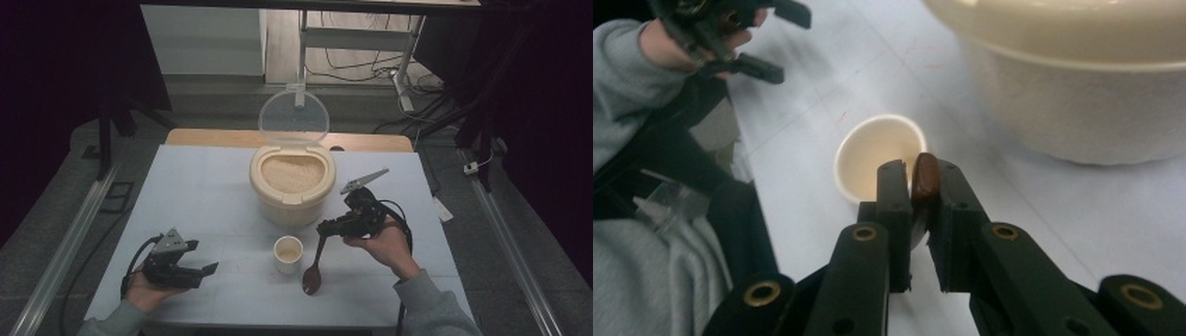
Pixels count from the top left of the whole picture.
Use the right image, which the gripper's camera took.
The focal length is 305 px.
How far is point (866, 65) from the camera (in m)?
0.327
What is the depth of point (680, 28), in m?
0.263
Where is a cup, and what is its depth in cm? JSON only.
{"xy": [877, 151], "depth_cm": 22.6}
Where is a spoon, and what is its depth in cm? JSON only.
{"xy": [925, 176], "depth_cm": 9.4}
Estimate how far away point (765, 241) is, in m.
0.385
